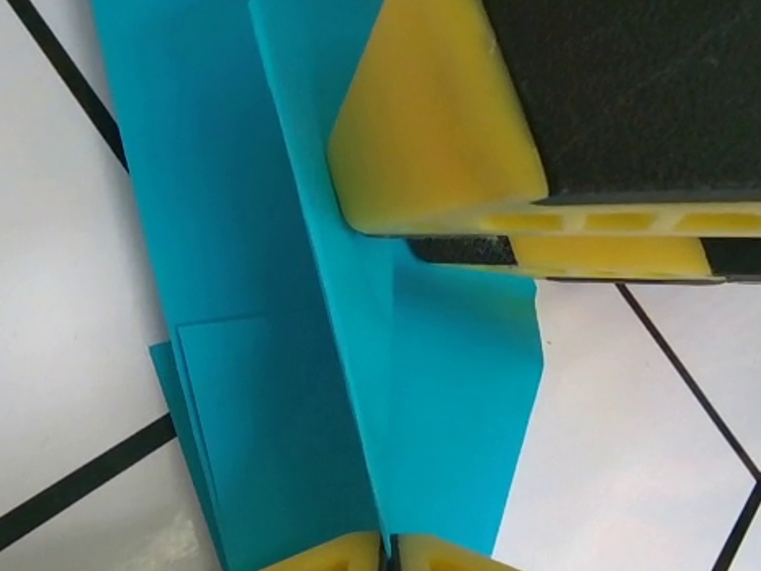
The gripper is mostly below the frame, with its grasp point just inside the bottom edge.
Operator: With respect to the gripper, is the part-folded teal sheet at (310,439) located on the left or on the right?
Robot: Left for the part-folded teal sheet at (310,439).
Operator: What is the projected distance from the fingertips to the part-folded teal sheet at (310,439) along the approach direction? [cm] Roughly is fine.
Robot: Close to 2 cm.
